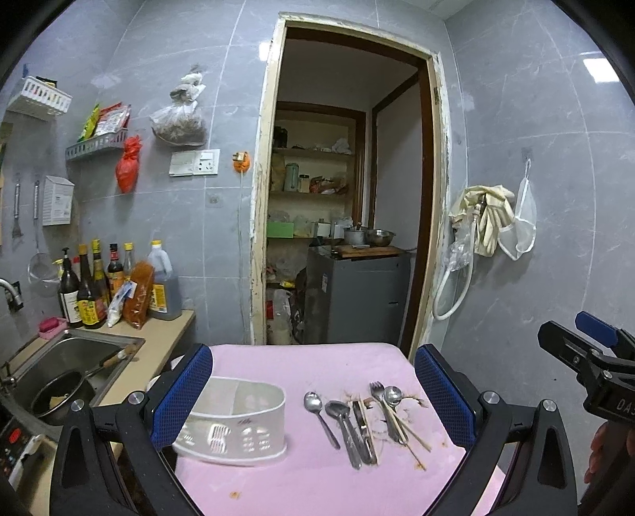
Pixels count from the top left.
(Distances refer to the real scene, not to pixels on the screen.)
From the spot at pixel [379, 274] to the spot at pixel [312, 221] it is 1.03 m.
From the spot at pixel [351, 152] to the spot at pixel [444, 332] it is 1.68 m.
From the spot at pixel [208, 355] to the spot at pixel [338, 218] it is 2.19 m.
The range from the camera to the spot at pixel [208, 355] is 0.10 m.
Between the spot at pixel [338, 218] and the spot at pixel [444, 332], the one that lies farther from the camera is the spot at pixel [338, 218].
The spot at pixel [351, 152] is at a depth of 1.96 m.
In this photo, of the spot at pixel [312, 221] and the spot at pixel [458, 397], the more distant one is the spot at pixel [312, 221].
